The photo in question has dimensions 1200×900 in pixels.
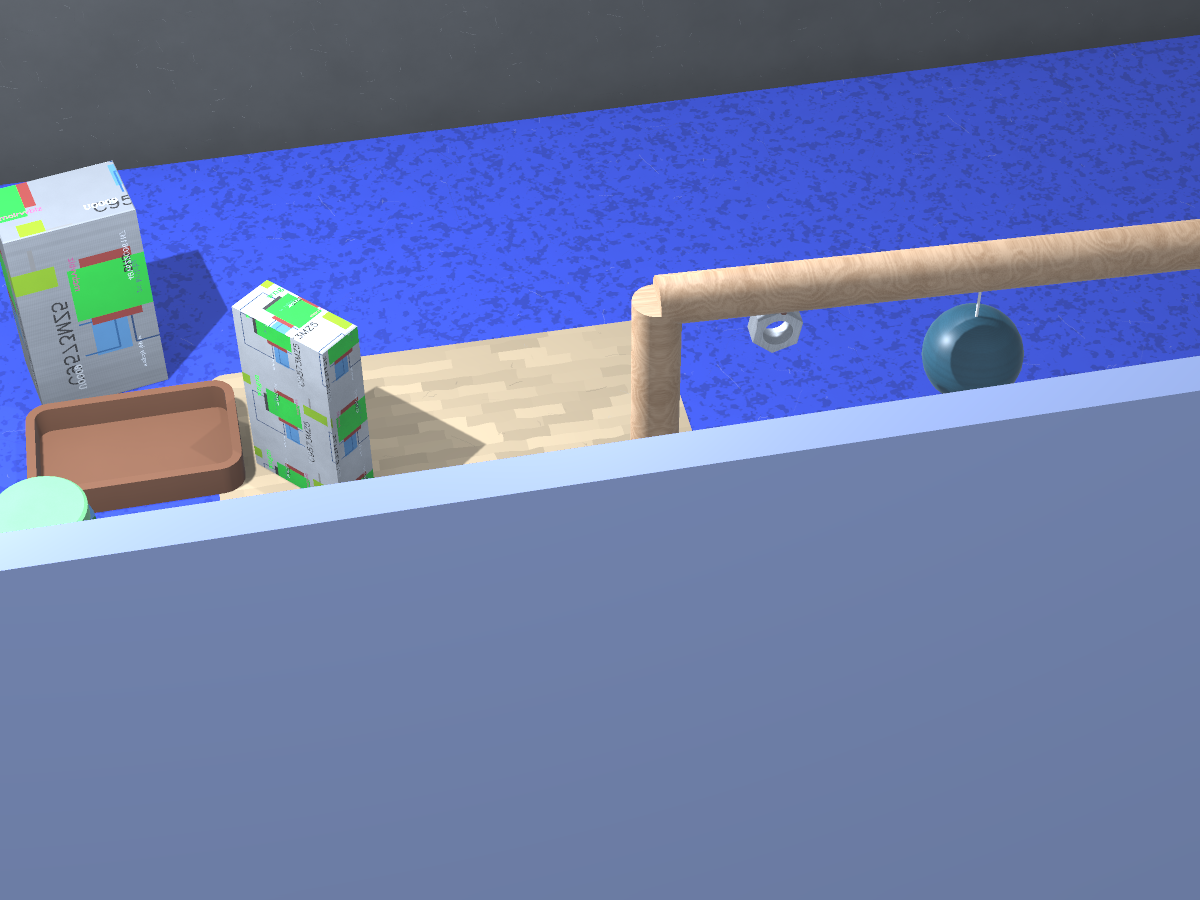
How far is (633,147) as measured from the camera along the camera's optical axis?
1.946 meters

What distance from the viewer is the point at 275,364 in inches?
61.18

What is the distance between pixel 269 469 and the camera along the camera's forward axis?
1.648m

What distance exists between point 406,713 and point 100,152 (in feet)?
3.726

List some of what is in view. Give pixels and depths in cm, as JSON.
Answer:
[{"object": "nut", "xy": [778, 334], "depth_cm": 119.5}]

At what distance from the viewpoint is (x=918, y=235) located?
1.853m

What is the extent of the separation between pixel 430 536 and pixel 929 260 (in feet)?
1.369

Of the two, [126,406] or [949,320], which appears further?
[126,406]

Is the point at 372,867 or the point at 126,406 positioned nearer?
the point at 372,867

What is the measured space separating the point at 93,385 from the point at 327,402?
0.257m

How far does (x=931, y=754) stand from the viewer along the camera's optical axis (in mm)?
1016

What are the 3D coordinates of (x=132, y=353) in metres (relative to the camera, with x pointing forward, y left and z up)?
(1.692, 0.366, 0.075)

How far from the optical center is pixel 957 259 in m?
1.159

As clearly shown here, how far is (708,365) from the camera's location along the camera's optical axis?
5.690ft

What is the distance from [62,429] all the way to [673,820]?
0.828 metres

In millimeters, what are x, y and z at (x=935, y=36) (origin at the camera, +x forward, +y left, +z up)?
(2027, -314, 387)

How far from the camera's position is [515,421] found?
1687 millimetres

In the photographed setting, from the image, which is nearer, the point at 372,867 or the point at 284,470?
the point at 372,867
